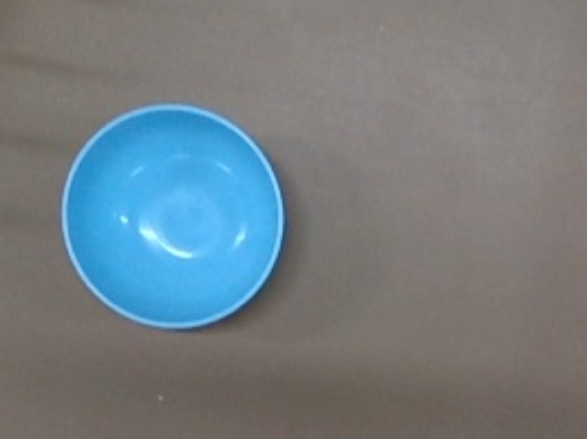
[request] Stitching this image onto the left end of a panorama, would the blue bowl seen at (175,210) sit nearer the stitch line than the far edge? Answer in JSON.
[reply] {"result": "no"}
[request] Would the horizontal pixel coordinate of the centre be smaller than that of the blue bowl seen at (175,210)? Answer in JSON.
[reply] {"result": "no"}
